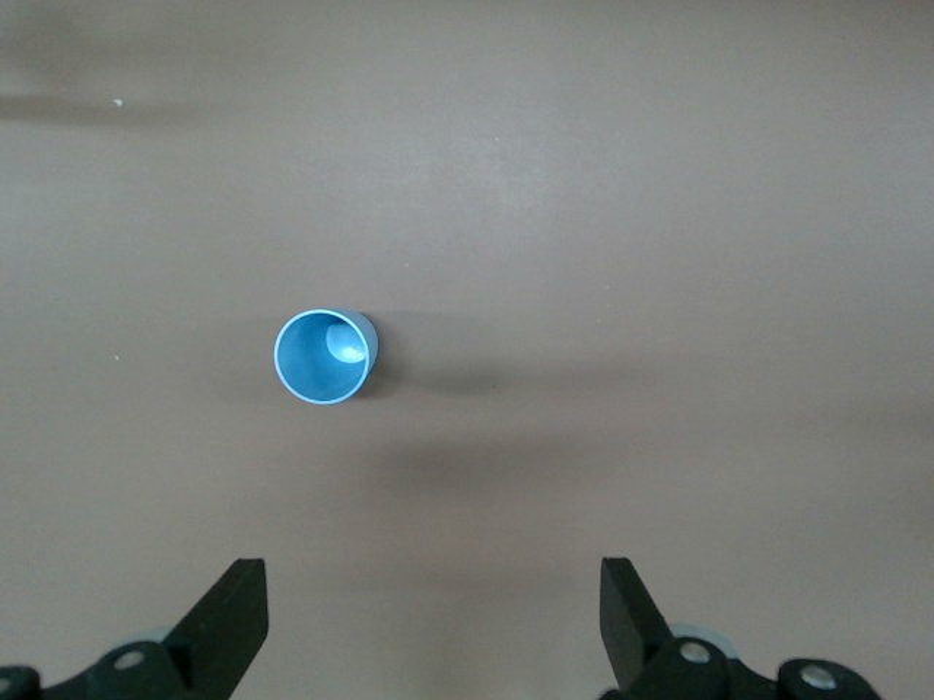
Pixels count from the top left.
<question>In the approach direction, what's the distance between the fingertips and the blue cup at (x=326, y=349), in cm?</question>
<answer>About 40.1 cm.</answer>
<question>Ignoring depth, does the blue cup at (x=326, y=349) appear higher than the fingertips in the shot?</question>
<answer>Yes.</answer>
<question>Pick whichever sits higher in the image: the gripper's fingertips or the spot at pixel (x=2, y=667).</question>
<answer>The gripper's fingertips.</answer>
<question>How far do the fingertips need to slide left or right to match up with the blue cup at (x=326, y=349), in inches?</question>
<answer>Left: 5.3 in.</answer>
